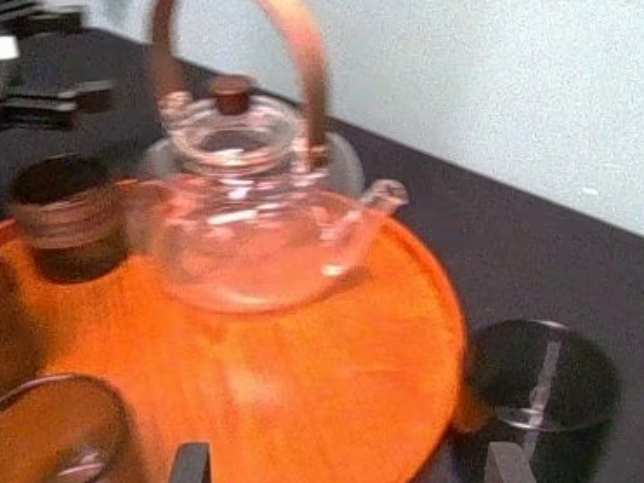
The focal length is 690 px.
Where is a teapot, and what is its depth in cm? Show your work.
Location: (257, 226)
Edges: (157, 2), (315, 295)
Size in the image = √((315 − 157)² + (295 − 2)²) = 333 px
Actual size ≈ 18.7 cm
Depth = focal length × actual size / size in the image = 690 × 18.7 / 333 = 38.7 cm
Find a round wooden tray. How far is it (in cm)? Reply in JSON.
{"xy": [318, 403], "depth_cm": 34.5}
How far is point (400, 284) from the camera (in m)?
0.42
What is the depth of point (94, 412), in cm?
29.0
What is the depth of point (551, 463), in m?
0.27
